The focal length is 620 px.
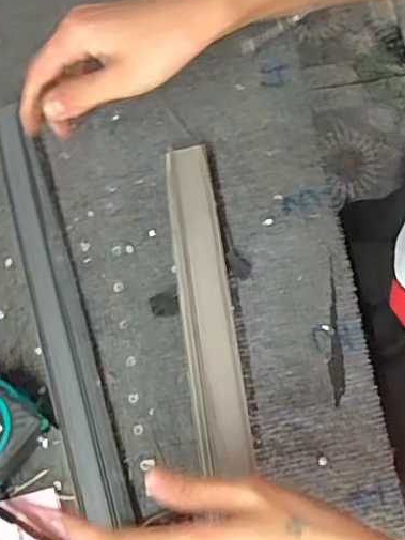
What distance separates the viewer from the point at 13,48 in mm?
485

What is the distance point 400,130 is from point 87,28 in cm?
122.8

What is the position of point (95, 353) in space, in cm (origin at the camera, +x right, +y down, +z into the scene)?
(-7.3, 5.7, 42.7)

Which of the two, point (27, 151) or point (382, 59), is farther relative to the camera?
point (382, 59)

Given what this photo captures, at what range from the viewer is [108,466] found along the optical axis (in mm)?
405

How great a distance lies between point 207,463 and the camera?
387 millimetres

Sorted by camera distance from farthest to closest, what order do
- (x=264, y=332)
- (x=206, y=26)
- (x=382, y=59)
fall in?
(x=382, y=59)
(x=264, y=332)
(x=206, y=26)

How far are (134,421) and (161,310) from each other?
0.247ft

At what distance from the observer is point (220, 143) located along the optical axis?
0.451 m

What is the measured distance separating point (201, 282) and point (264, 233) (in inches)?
2.24

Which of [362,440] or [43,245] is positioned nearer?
[362,440]

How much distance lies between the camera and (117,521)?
0.392m

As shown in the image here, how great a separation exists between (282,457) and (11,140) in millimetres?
294

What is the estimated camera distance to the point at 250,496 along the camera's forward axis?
0.965 feet

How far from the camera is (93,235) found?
17.53 inches

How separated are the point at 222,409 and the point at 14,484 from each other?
14.4cm

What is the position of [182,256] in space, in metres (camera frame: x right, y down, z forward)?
(-0.014, -0.009, 0.431)

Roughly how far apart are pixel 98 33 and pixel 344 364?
10.06 inches

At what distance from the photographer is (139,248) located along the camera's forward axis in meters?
0.441

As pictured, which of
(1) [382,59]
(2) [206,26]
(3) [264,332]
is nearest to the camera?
(2) [206,26]

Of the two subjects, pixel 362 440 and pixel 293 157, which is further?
pixel 293 157

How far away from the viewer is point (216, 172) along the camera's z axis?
44.4 centimetres

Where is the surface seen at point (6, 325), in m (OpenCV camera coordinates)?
(-0.135, 0.039, 0.435)
